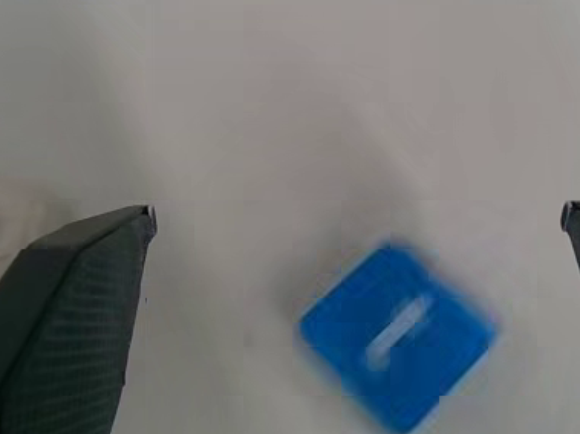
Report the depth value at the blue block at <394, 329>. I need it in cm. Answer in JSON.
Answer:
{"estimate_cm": 12}
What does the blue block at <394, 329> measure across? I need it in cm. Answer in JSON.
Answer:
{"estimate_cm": 3}
